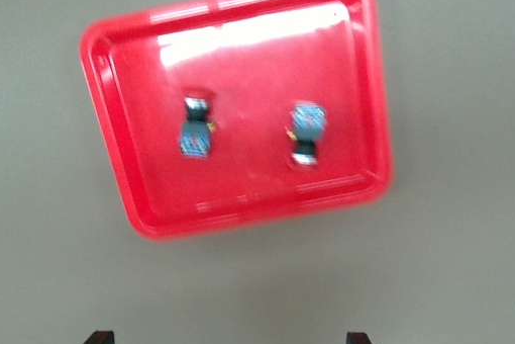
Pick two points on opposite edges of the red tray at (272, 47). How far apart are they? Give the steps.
Physical size: about 33.0 cm
Edge pixels: (104, 136), (383, 80)
Size in pixels = sqrt((383 - 104)^2 + (136 - 80)^2) = 285 px
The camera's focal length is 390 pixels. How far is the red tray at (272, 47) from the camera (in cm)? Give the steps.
Depth = focal length * physical size / size in pixels = 390 * 33.0 / 285 = 45.2 cm
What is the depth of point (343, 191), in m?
0.50
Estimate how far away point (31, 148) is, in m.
0.49
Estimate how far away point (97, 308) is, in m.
0.55
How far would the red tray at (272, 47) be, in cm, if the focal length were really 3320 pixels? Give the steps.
Depth = focal length * physical size / size in pixels = 3320 * 33.0 / 285 = 384.4 cm
